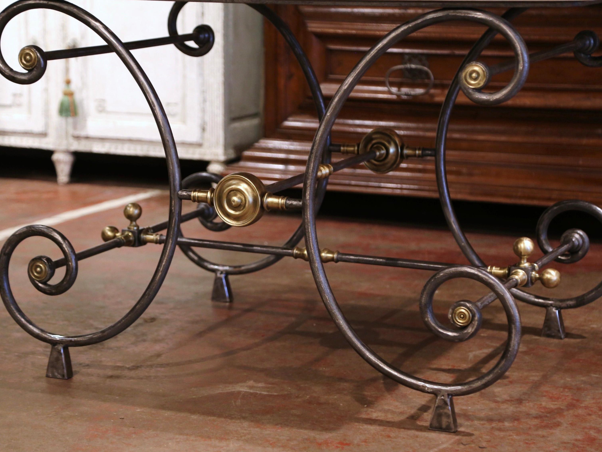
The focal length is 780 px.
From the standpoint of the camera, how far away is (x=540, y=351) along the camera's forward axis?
4.75 ft

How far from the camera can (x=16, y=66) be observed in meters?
3.01

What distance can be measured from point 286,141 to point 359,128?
0.26 metres

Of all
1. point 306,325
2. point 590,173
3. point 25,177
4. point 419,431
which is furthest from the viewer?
point 25,177

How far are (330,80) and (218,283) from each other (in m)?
1.16

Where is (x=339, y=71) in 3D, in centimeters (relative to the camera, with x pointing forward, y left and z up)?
(264, -13, 52)

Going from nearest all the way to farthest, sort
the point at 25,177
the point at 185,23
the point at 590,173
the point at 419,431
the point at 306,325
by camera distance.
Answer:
1. the point at 419,431
2. the point at 306,325
3. the point at 590,173
4. the point at 185,23
5. the point at 25,177

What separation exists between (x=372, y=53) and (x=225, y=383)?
58 cm

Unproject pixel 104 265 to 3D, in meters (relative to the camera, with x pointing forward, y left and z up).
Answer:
(1.99, 0.50, -0.10)

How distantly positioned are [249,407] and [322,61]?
1.69 m

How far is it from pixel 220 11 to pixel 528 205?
4.28ft

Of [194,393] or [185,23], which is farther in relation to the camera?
[185,23]

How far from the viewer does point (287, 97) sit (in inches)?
107

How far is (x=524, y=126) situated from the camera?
2.49m

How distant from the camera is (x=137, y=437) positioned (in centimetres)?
108

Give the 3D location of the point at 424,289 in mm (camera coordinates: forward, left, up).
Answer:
(1086, -171, -88)

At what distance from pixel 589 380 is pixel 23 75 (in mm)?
1051

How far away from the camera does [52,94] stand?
3069 mm

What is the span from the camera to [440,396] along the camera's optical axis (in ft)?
3.65

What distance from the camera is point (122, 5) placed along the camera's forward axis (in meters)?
2.91

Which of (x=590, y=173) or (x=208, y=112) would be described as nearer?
(x=590, y=173)

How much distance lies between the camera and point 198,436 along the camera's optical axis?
1.08 m

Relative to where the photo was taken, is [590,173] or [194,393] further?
[590,173]
